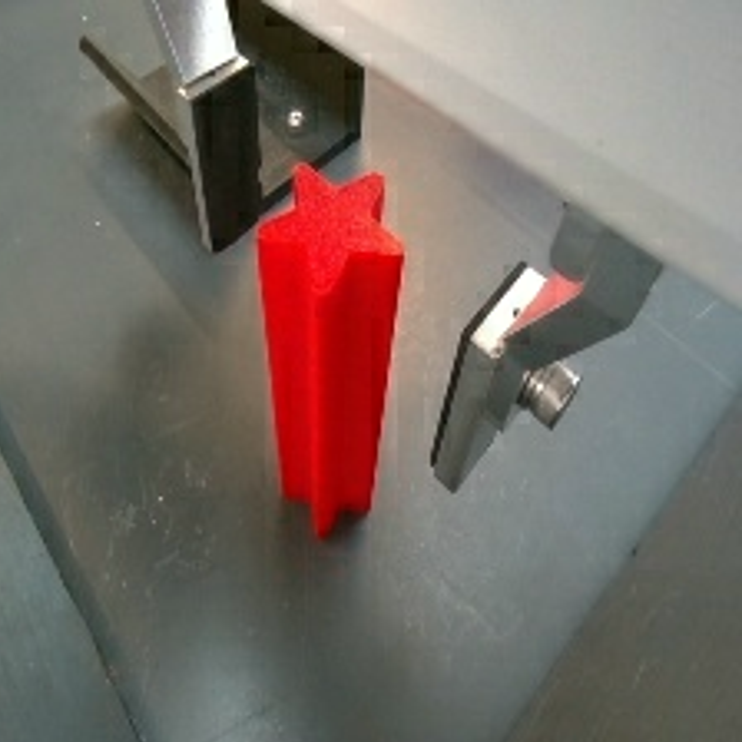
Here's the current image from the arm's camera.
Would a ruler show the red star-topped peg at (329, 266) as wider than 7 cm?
nope
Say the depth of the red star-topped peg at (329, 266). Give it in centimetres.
11.7 cm
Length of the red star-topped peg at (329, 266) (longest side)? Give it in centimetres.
9.9 cm
